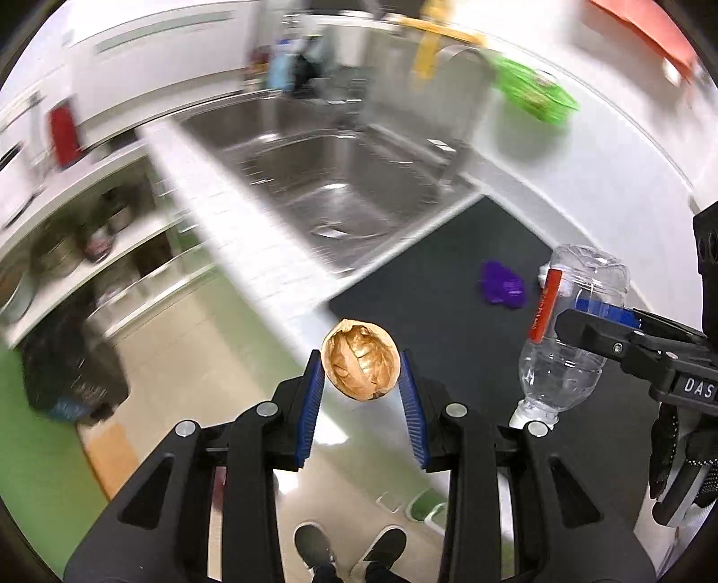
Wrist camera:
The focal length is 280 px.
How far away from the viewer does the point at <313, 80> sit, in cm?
64 cm
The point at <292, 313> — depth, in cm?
27 cm
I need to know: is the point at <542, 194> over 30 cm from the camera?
Yes
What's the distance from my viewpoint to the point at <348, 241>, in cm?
35 cm
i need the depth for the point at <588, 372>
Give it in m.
0.11 m
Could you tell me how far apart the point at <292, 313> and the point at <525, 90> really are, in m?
0.50 m
